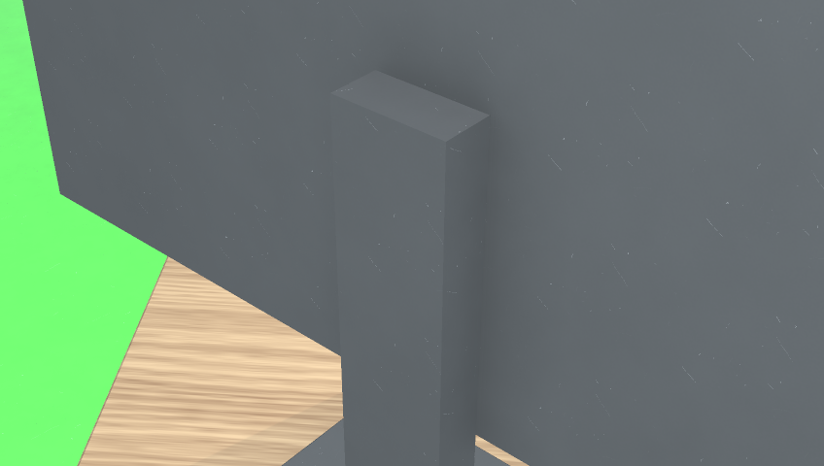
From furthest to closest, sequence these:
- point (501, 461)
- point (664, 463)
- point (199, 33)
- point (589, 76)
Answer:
1. point (501, 461)
2. point (199, 33)
3. point (664, 463)
4. point (589, 76)

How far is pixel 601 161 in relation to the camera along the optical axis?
403 millimetres

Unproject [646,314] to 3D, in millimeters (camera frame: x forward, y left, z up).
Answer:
(420, -83, -29)

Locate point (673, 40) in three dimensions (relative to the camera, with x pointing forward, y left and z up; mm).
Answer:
(363, -80, 59)

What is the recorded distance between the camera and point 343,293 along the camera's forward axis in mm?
489

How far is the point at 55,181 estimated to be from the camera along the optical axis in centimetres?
208.0

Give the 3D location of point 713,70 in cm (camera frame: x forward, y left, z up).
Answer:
(35.9, -9.1, 4.9)

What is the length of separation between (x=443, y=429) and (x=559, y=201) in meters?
0.12

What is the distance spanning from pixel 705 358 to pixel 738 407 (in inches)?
0.79

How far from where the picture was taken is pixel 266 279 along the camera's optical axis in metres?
0.57

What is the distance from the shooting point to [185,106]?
0.55m

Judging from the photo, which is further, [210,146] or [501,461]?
[501,461]

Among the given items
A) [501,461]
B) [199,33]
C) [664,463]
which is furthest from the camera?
[501,461]

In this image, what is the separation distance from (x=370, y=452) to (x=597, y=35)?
0.23 metres

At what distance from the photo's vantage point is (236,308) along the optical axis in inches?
30.99

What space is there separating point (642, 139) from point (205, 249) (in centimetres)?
27.9

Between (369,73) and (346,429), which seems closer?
(369,73)

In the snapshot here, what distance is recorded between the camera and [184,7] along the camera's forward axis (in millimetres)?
521

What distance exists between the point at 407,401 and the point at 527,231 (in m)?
0.10

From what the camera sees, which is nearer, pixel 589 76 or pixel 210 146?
pixel 589 76

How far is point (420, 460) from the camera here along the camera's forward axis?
0.51 m

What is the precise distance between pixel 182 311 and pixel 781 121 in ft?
1.68

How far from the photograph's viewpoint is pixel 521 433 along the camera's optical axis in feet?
1.62
